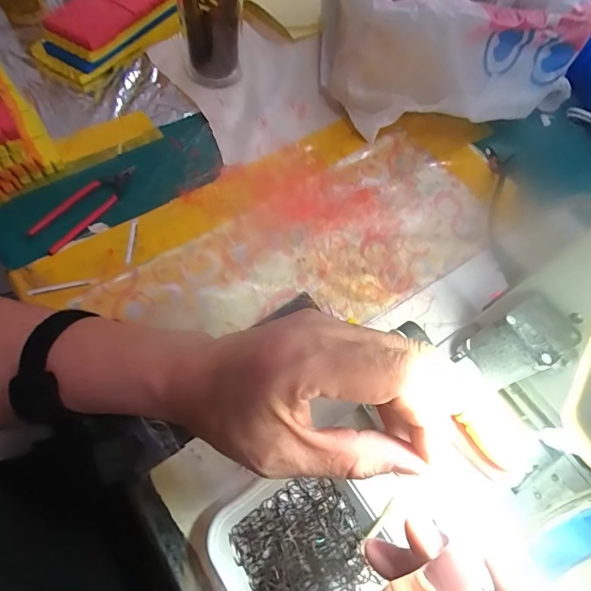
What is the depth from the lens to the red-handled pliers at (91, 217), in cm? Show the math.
Edges: (35, 240), (130, 167)
Actual size parallel to the image plane ~ 11.7 cm
Apparent size = sqrt((130 - 35)**2 + (240 - 167)**2) = 120 px
Focal length ~ 420 px
Depth = focal length * actual size / apparent size = 420 * 11.7 / 120 = 41.0 cm
